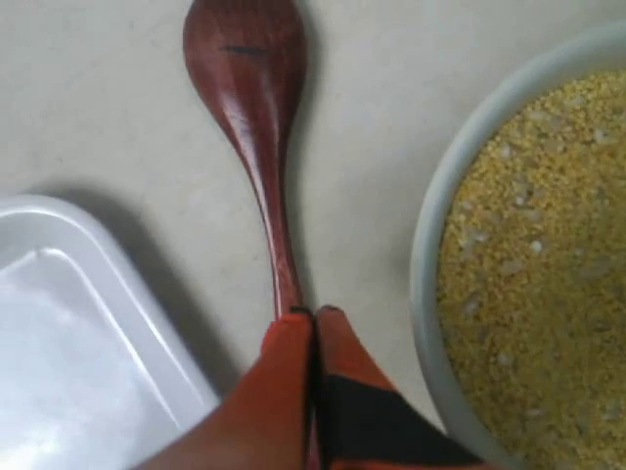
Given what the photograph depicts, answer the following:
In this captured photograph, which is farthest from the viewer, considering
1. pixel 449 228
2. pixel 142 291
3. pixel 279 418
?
pixel 142 291

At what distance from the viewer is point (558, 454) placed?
11.5 centimetres

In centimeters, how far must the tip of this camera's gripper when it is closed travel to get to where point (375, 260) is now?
4.8

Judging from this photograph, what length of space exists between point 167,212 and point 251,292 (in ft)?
0.127

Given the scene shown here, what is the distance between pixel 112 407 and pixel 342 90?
129 mm

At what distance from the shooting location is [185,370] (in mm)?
151

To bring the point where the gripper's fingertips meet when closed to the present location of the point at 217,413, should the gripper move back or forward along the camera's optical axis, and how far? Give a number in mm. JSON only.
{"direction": "back", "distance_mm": 47}

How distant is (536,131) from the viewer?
11.5cm

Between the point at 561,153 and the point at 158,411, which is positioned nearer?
the point at 561,153

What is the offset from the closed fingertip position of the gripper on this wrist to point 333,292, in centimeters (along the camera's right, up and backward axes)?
(0.6, 0.5, -4.1)

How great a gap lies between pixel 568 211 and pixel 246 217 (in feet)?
0.310

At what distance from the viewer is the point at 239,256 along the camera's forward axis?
0.161 m

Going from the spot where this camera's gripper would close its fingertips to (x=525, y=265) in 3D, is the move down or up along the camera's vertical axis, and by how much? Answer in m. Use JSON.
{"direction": "up", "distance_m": 0.019}

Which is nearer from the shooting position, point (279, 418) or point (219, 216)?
point (279, 418)

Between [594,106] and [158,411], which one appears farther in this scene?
[158,411]

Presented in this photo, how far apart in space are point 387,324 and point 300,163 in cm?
6.1

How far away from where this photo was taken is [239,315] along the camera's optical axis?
161 millimetres

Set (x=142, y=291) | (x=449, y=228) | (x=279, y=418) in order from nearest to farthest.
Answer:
(x=279, y=418)
(x=449, y=228)
(x=142, y=291)

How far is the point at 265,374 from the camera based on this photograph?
0.084m

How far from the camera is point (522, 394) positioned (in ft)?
0.382

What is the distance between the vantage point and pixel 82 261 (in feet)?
0.513

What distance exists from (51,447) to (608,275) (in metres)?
0.176

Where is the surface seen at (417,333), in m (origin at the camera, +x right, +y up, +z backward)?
(0.025, -0.028, -0.112)

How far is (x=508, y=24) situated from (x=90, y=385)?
18.2 centimetres

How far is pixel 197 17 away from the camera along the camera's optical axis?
0.150 metres

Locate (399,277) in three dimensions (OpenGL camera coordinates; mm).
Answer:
(29, -22, -161)

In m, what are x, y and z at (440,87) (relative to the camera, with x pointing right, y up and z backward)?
(0.043, 0.042, -0.161)
